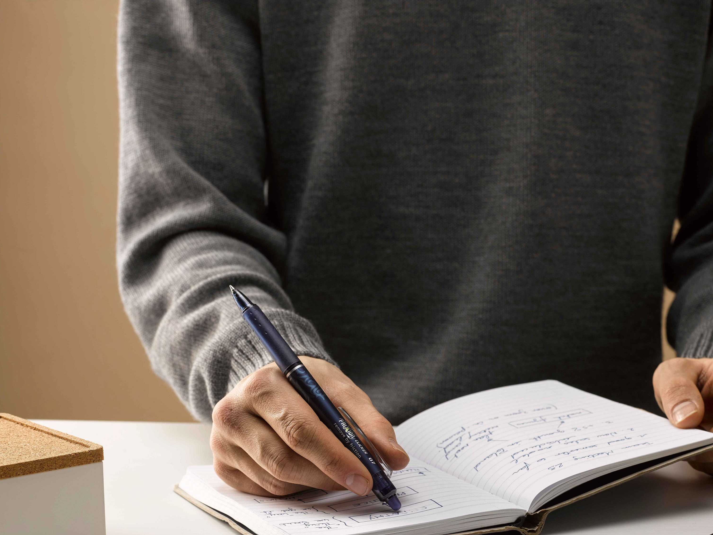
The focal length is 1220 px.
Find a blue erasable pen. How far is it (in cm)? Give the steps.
Pixel: (319, 400)
Endpoints: (232, 287), (400, 507)
Size in pixels = sqrt((400 - 232)**2 + (507 - 287)**2) = 277 px
Physical size ~ 14.6 cm
Distance = focal length * physical size / size in pixels = 1220 * 14.6 / 277 = 64.3 cm
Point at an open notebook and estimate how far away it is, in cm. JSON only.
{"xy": [467, 471], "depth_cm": 69.5}
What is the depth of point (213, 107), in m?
0.91
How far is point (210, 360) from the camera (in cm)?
74.7
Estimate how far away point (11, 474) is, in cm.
56.6
